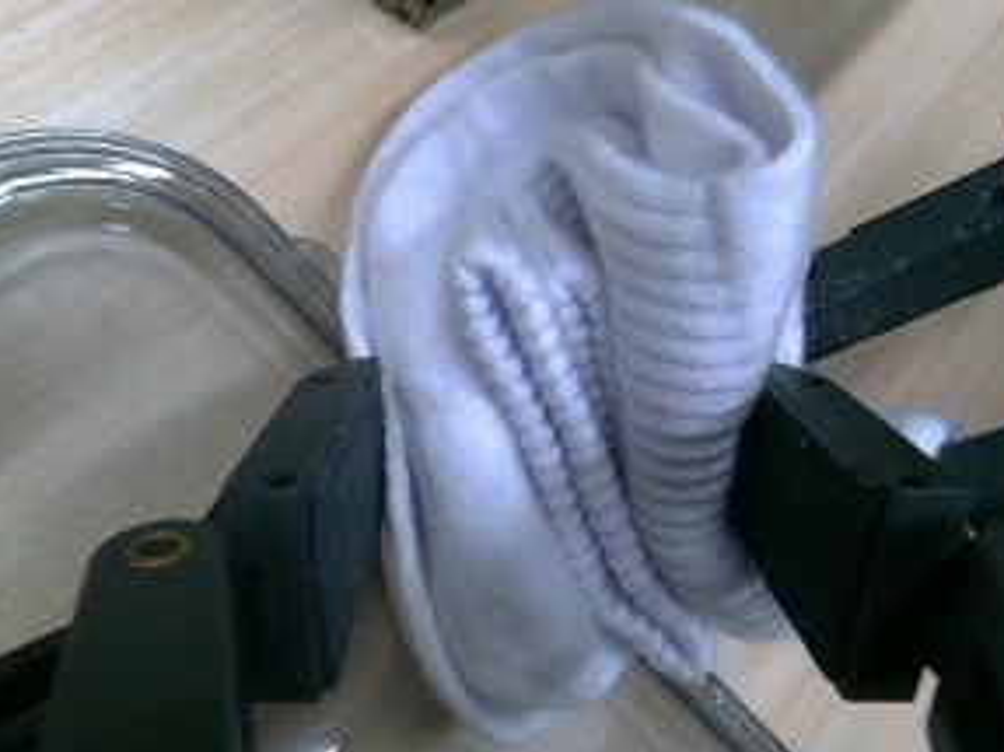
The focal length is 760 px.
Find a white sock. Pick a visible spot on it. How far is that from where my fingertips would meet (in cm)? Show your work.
Where the fingertips would meet: at (574, 433), depth ≈ 11.2 cm
White sock: at (582, 243), depth ≈ 9.2 cm
Forward = object depth − fingertip depth = 9.2 − 11.2 = -2.0 cm
Right of the fingertips ≈ -0.1 cm
Down from the fingertips ≈ -2.3 cm
Total distance = √(forward² + right² + down²) = √((-2.0)² + (-0.1)² + (-2.3)²) = 3.0 cm
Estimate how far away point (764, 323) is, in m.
0.086
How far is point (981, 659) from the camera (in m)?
0.062
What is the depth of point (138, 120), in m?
0.115
